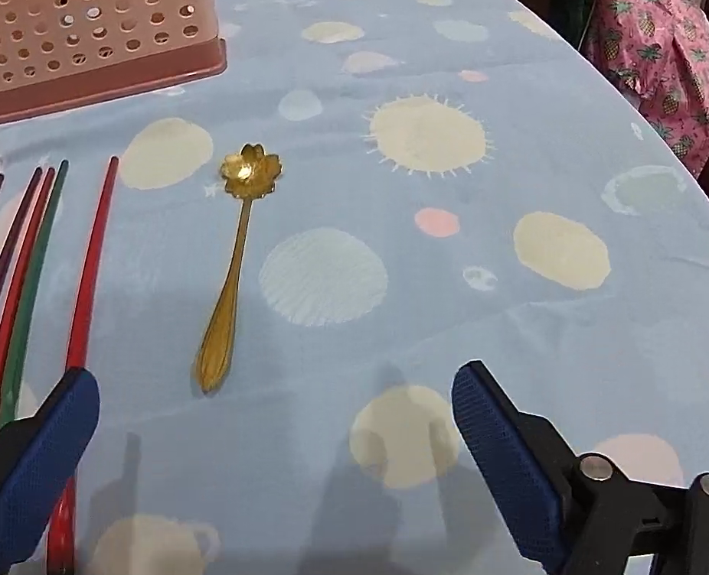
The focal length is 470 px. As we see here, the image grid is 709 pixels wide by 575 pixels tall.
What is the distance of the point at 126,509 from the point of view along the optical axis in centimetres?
12.5

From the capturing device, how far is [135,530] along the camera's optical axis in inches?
4.78

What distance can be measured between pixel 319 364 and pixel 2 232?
0.17 metres

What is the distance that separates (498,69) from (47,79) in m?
0.31

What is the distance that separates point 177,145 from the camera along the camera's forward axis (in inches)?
9.06

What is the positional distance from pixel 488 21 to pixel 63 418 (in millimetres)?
408

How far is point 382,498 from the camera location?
134 mm

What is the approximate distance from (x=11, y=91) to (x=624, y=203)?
0.38 m

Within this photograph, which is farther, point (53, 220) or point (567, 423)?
point (53, 220)

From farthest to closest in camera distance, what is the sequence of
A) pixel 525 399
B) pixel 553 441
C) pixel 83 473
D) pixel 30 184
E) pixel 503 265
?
pixel 30 184 > pixel 503 265 > pixel 525 399 > pixel 83 473 > pixel 553 441

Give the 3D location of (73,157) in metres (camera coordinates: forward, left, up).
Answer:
(0.224, 0.156, 0.072)

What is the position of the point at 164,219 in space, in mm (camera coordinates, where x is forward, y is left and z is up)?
(199, 85, 30)

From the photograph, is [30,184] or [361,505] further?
[30,184]

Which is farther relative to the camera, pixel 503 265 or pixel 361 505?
pixel 503 265

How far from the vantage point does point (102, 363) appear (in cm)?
15.5

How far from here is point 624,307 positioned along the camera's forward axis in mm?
176

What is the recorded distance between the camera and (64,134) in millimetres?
236

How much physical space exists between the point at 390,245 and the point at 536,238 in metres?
0.07

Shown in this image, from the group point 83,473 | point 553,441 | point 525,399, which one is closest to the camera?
point 553,441

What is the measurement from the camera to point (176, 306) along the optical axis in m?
0.17

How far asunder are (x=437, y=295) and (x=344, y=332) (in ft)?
0.13

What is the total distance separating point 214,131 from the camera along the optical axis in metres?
0.24

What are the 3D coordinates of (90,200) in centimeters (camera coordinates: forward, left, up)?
(20.4, 12.8, 4.1)
